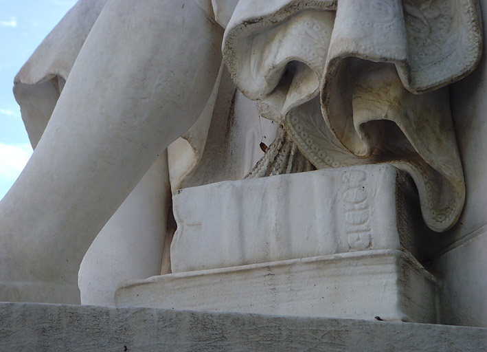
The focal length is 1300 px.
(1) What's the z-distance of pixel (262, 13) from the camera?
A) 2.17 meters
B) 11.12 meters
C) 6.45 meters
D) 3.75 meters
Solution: A
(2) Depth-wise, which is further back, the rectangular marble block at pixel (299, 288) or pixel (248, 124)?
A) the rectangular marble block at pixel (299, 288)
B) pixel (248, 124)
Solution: B
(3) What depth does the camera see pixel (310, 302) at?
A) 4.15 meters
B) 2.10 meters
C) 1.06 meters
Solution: B
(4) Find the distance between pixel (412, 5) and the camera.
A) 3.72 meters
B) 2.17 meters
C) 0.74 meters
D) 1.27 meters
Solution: B
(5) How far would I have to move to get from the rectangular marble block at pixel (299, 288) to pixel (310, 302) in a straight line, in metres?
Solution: 0.03 meters.
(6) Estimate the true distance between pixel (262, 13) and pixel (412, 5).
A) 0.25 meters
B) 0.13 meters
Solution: A
